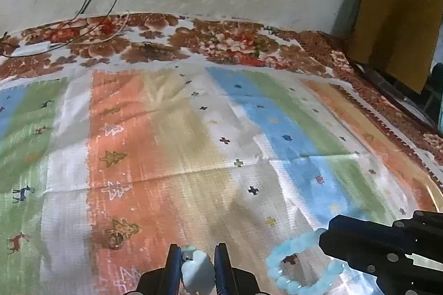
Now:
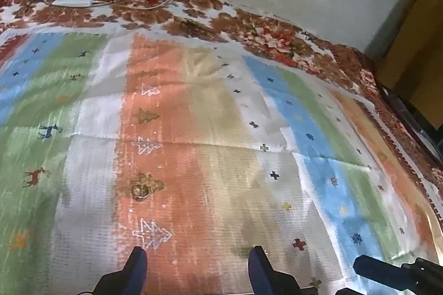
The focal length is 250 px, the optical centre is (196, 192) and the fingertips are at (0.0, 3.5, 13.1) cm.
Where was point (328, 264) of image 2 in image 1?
[324, 273]
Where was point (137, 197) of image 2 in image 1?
[114, 246]
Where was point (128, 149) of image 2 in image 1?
[99, 197]
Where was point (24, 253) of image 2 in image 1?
out of view
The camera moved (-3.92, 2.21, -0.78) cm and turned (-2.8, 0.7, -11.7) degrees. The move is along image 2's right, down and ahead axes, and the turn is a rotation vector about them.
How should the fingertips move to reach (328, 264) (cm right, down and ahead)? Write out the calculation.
Same point in image 1: (324, 273)
Lens distortion: too large to triangulate
Depth ≈ 29.0 cm
Right of the camera ≈ 17.4 cm
Down from the camera ≈ 9.6 cm
From the fingertips = (right, down, depth) - fingertips = (17.4, 9.6, 29.0) - (0.0, 3.5, 13.1) = (17.4, 6.1, 15.9) cm
Between the fingers? no
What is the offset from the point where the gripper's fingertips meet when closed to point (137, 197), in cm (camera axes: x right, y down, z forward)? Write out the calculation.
Same point in image 1: (114, 246)
Lens distortion: too large to triangulate
Depth ≈ 28.0 cm
Right of the camera ≈ -6.8 cm
Down from the camera ≈ 0.7 cm
From the fingertips = (right, down, depth) - fingertips = (-6.8, 0.7, 28.0) - (0.0, 3.5, 13.1) = (-6.8, -2.8, 14.9) cm
Between the fingers? no
